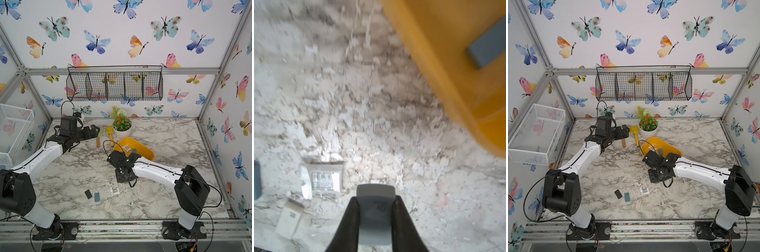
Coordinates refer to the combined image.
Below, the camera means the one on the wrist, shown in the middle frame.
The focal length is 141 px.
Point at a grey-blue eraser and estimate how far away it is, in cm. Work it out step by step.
Location: (495, 40)
Opposite edges: (487, 29), (504, 51)
Size in pixels = √((504 − 487)² + (51 − 29)²) = 28 px
Real size ≈ 2.6 cm
Distance = focal length × real size ÷ size in pixels = 141 × 2.6 ÷ 28 = 13.1 cm
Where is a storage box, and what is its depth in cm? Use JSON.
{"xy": [496, 109], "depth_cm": 15.2}
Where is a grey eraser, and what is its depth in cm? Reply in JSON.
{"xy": [375, 216], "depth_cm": 8.8}
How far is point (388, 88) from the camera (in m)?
0.16
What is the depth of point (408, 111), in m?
0.16
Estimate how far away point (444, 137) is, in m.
0.16
